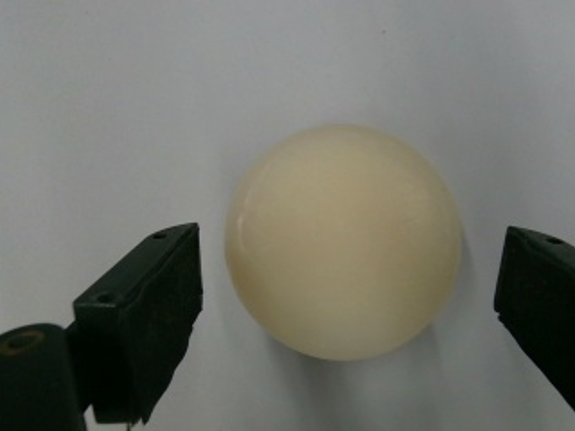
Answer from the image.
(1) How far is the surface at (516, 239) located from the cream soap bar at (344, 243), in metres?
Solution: I get 0.039m.
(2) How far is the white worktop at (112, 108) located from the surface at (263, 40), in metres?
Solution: I get 0.060m.
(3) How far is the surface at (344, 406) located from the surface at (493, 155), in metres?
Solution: I get 0.102m.
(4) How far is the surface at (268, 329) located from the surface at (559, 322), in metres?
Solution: I get 0.065m.
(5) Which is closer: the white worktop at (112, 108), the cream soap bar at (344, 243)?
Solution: I'd say the cream soap bar.
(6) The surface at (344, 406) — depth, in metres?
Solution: The surface at (344, 406) sits about 0.133m away.
